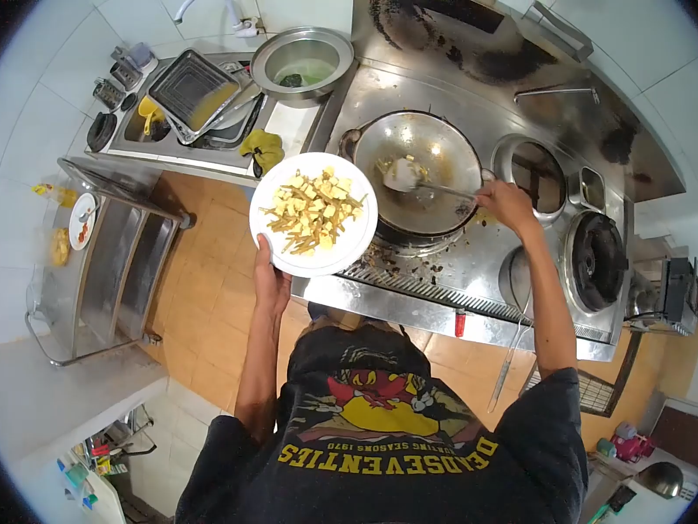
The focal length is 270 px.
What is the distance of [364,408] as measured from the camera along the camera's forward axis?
0.313 metres

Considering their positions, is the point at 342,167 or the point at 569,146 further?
the point at 569,146

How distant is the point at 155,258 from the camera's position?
3.911 feet

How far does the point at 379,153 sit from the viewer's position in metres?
0.637

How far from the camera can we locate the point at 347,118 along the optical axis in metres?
0.701

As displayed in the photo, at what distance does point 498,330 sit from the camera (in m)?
0.643

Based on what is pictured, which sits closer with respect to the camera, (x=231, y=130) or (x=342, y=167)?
(x=342, y=167)

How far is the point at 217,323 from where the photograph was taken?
53.72 inches

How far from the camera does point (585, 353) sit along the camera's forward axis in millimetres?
653

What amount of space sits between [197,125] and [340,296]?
2.444 feet

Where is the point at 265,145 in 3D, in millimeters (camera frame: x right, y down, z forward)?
(-239, -330, 688)

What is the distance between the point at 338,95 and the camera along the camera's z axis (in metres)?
0.665

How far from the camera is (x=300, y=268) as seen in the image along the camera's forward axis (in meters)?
0.467

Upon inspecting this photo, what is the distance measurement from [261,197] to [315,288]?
0.276 metres

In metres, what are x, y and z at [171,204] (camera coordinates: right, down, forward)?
(-1.096, -0.352, 1.363)

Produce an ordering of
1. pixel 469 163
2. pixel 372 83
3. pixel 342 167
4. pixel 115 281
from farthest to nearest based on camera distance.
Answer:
pixel 115 281, pixel 372 83, pixel 469 163, pixel 342 167

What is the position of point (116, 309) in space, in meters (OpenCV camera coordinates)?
(-1.149, 0.234, 0.931)

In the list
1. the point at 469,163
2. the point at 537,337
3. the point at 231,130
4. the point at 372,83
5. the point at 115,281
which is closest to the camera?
the point at 537,337

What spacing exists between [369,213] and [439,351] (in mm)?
1212

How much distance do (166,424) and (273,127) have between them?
2149mm

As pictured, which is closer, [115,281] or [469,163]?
[469,163]

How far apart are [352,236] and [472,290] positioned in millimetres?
418

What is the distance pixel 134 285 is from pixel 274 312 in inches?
53.62
